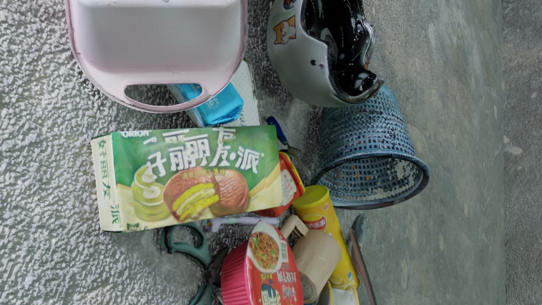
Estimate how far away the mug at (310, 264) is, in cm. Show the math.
Opposite edges: (291, 215), (318, 298)
True span parallel to the image plane: about 15.0 cm
Span in the image = sqrt((318 - 291)^2 + (298 - 215)^2) = 87 px
Focal length: about 560 px
Depth = focal length * true span / span in the image = 560 * 15.0 / 87 = 96.6 cm
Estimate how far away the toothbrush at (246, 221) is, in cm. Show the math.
Opposite edges: (207, 226), (278, 218)
True span parallel to the image plane: about 11.2 cm
Span in the image = sqrt((278 - 207)^2 + (226 - 218)^2) = 71 px
Depth = focal length * true span / span in the image = 560 * 11.2 / 71 = 88.3 cm
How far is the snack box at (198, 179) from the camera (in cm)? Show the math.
Opposite edges: (96, 185), (279, 164)
True span parallel to the image plane: about 23.3 cm
Span in the image = sqrt((279 - 96)^2 + (185 - 164)^2) = 184 px
Depth = focal length * true span / span in the image = 560 * 23.3 / 184 = 70.9 cm
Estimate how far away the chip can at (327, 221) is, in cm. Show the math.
Opposite edges: (307, 186), (340, 288)
True span parallel to the image plane: about 19.9 cm
Span in the image = sqrt((340 - 307)^2 + (288 - 186)^2) = 107 px
Depth = focal length * true span / span in the image = 560 * 19.9 / 107 = 104.1 cm
